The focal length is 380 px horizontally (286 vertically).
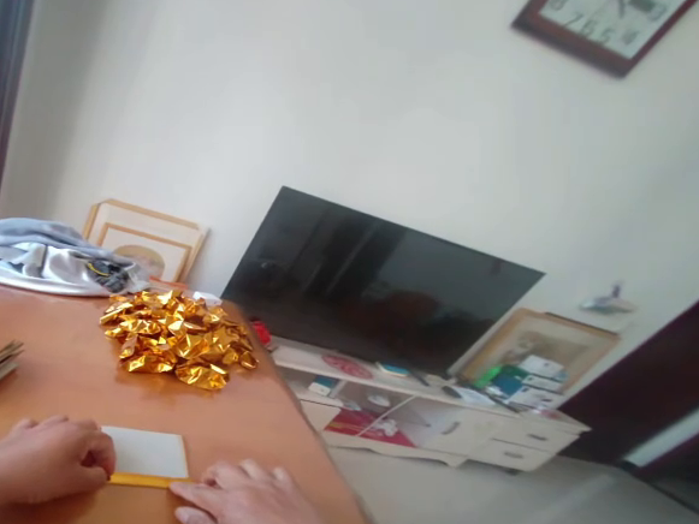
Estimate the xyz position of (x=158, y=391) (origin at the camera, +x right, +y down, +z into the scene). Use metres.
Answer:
(-0.274, 0.255, 0.506)

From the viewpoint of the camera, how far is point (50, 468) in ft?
0.63

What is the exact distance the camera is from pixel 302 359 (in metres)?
1.67

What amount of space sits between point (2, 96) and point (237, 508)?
1.54 metres

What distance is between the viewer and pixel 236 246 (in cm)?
250.3

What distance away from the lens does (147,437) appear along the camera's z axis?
0.35m

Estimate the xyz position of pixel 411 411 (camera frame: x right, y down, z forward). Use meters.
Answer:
(0.316, 0.965, 1.979)

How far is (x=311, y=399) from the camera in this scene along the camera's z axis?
5.118 feet

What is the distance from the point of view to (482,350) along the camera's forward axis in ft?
8.04

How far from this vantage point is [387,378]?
1.87 m

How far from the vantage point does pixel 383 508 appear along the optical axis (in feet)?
5.52

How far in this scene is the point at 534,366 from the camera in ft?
8.13

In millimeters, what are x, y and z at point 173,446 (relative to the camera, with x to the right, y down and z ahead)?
(-184, 277, 363)
